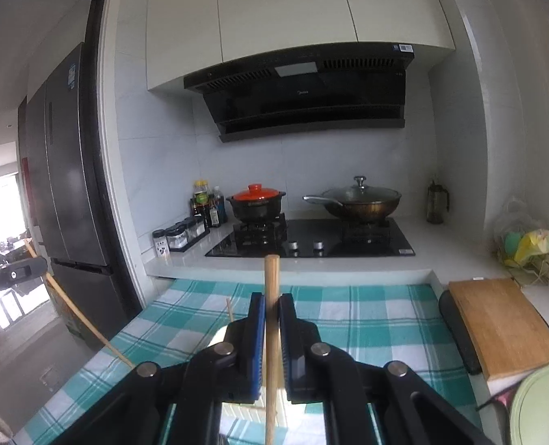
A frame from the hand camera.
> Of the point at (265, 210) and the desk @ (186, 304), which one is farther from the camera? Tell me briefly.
The point at (265, 210) is more distant.
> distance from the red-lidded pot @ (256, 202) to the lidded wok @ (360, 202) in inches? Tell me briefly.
About 15.5 in, straight-line.
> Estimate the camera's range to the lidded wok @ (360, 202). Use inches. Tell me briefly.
Roughly 31.7 in.
